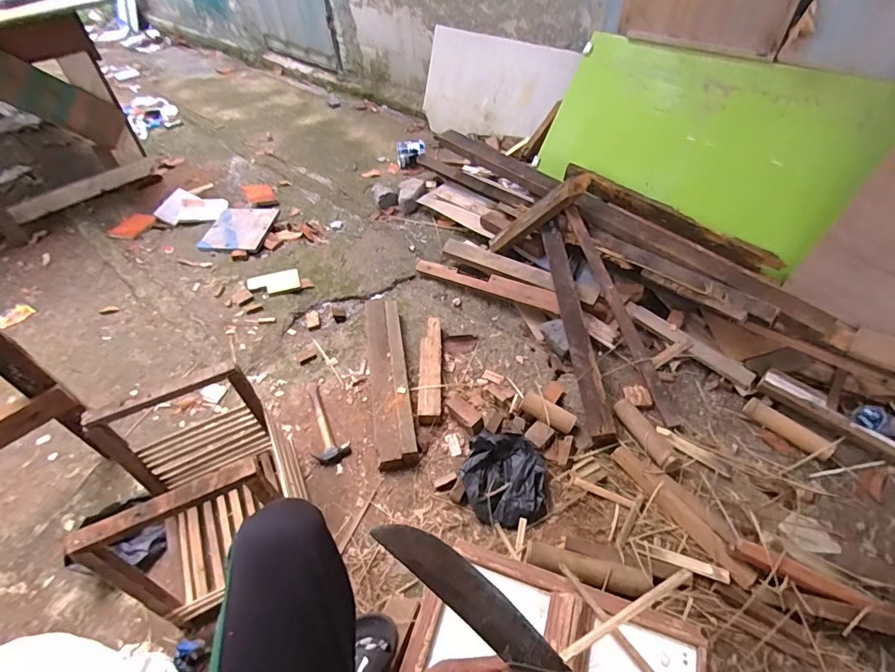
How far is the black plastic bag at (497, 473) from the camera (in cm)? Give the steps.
Edges: (506, 433), (506, 529)
Real size ≈ 22.3 cm
Size in pixels = 529 − 433 = 96 px
Focal length ≈ 450 px
Depth = focal length × real size / size in pixels = 450 × 22.3 / 96 = 104.5 cm
